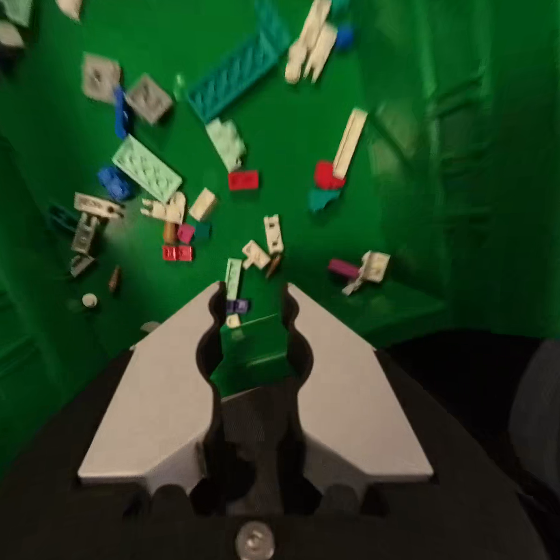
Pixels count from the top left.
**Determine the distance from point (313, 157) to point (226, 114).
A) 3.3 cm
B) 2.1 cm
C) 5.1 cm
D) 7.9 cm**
C)

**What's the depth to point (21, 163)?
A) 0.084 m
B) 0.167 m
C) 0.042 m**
B)

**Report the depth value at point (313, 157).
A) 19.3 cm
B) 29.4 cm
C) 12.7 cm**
A)

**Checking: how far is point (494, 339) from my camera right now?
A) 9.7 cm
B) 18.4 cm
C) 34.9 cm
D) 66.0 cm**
C)

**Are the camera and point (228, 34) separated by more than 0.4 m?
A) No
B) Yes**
A)

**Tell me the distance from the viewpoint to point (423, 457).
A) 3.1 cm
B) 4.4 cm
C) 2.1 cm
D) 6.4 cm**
D)

